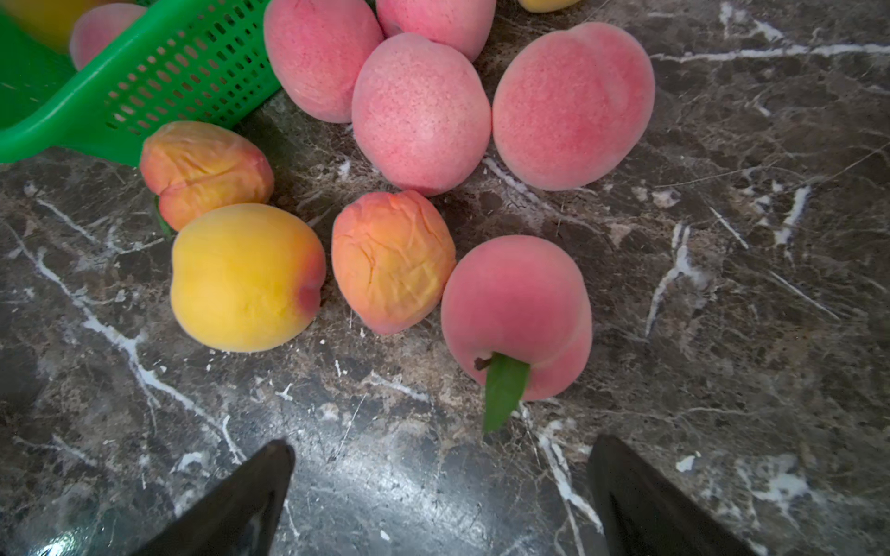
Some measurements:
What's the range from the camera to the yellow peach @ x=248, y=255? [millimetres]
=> 159
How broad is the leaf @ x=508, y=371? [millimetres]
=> 15
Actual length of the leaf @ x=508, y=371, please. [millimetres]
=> 32
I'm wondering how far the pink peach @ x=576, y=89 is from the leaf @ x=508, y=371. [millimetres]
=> 124
